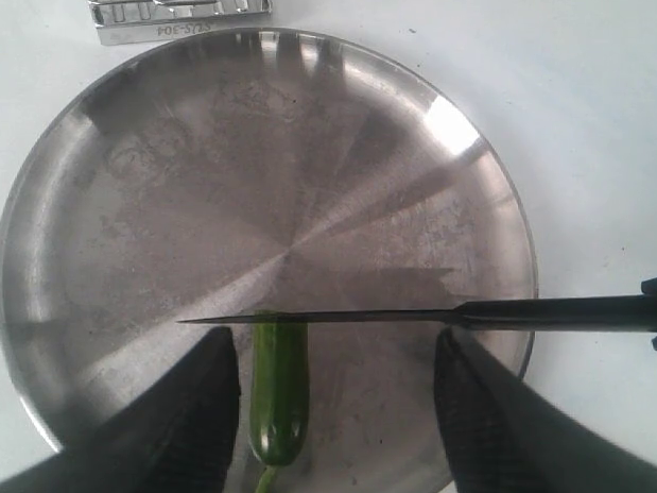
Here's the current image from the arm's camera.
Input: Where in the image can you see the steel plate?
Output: x=257, y=153
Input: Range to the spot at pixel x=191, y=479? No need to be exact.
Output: Around 0.09 m.
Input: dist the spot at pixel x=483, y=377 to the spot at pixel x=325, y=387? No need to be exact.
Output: Around 0.17 m.
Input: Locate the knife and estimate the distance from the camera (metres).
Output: x=416, y=315, 0.27 m
